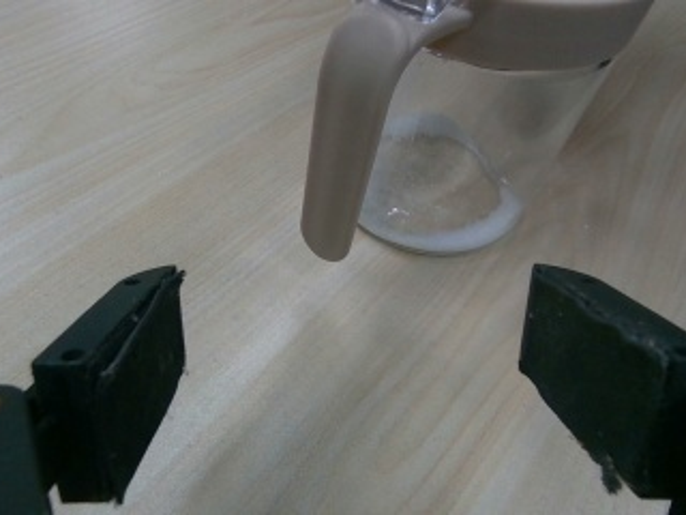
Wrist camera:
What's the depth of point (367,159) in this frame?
About 11.2 cm from the camera.

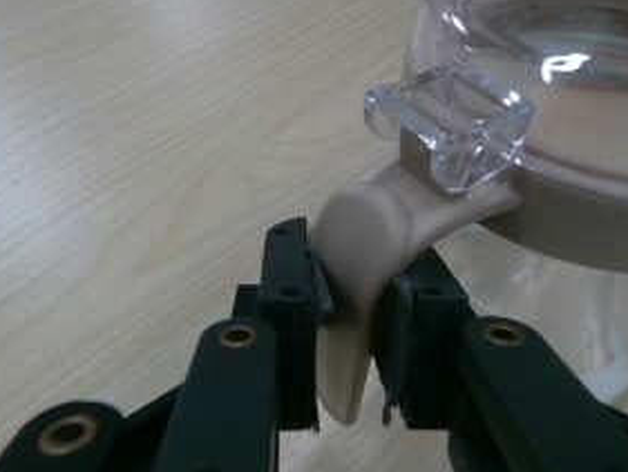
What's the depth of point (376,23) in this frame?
About 29.2 cm from the camera.

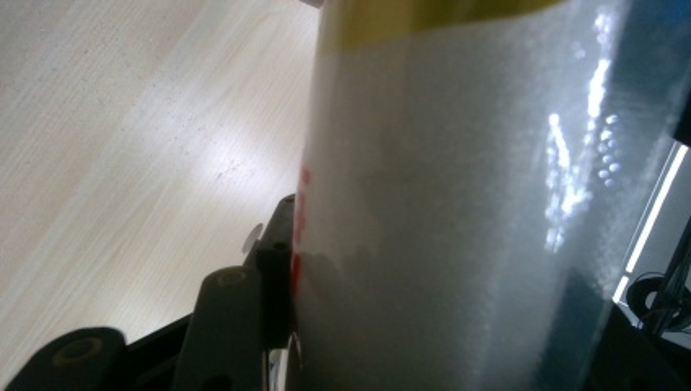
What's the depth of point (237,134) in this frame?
About 31.5 cm from the camera.

